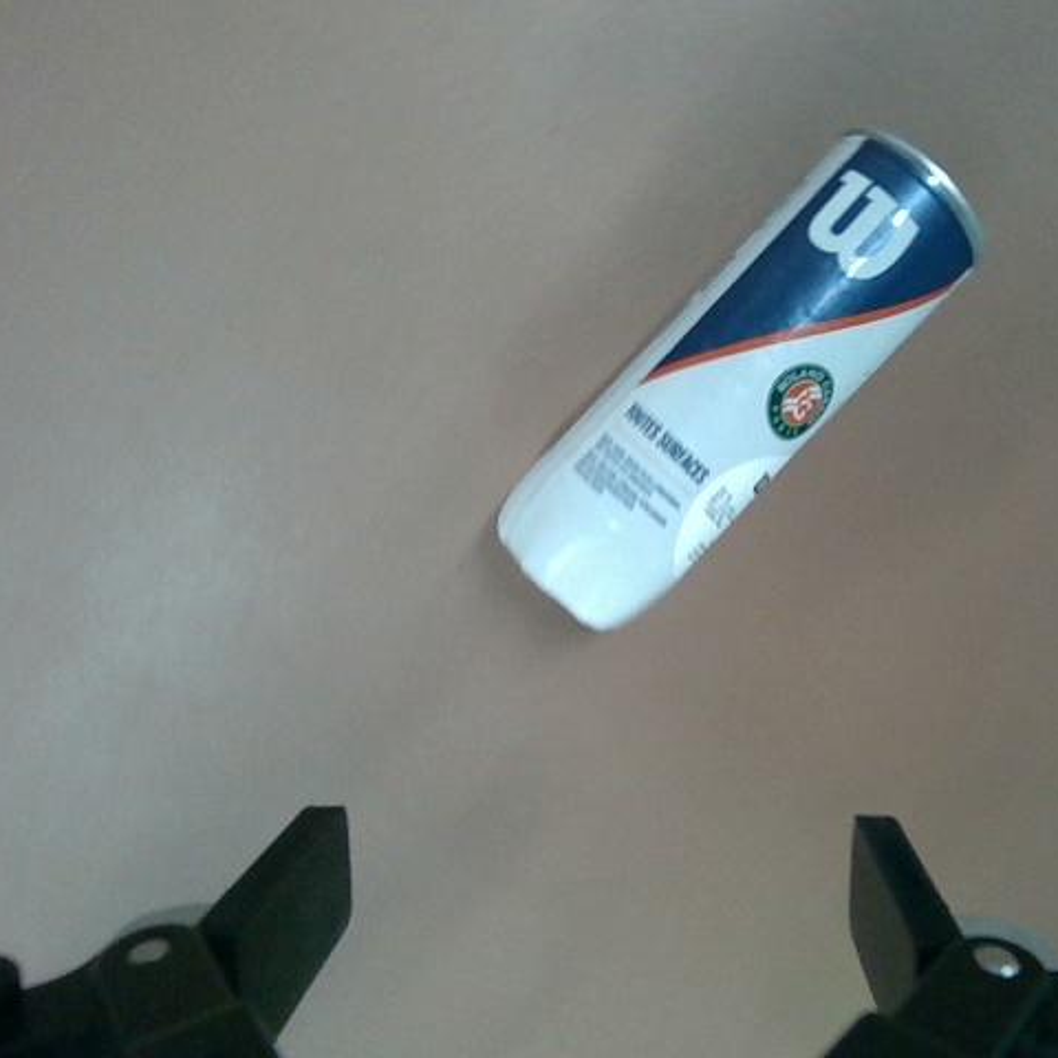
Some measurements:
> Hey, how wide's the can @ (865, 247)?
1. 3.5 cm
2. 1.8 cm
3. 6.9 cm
3.
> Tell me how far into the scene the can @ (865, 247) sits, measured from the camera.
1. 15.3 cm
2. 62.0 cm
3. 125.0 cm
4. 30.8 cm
4.
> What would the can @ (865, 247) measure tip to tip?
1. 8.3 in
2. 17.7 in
1.
